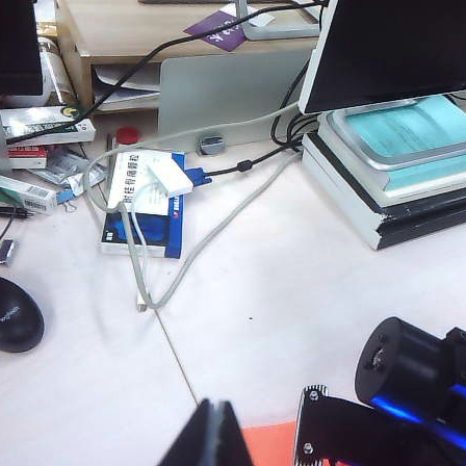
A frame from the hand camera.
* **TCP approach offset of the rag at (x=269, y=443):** 0.23 m
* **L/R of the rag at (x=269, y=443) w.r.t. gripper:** Right
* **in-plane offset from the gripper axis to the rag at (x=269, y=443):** Right by 0.01 m, then down by 0.33 m
